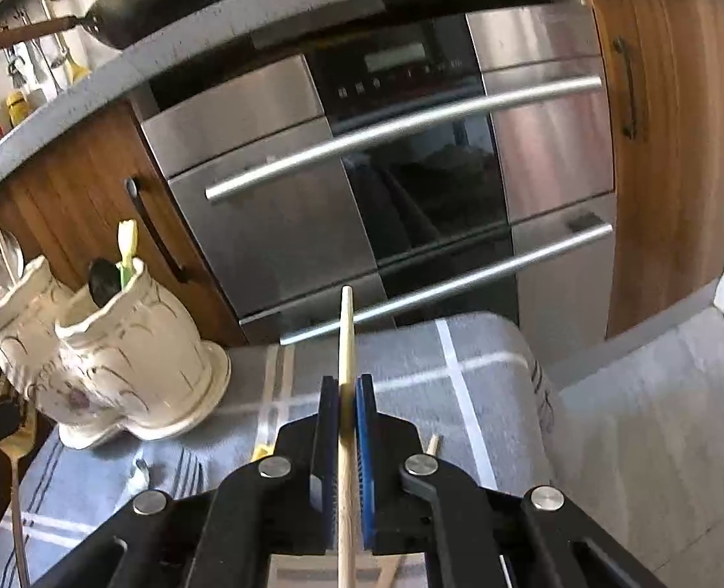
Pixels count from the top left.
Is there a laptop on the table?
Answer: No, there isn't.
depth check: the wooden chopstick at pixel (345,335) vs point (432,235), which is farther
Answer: Point (432,235)
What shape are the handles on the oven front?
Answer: Long, straight bars
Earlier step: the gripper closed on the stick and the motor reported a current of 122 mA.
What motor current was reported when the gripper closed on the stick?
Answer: The motor reported a current of 122 mA.
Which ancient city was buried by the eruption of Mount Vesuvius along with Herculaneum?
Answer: Pompeii was buried along with Herculaneum in 79 AD.
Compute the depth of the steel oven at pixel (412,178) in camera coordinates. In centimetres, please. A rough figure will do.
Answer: 47 centimeters
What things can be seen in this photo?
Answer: There is a steel oven, wooden cabinets, a grey countertop, a ceramic utensil holder, a fork, wooden sticks and a table with a checked cloth.
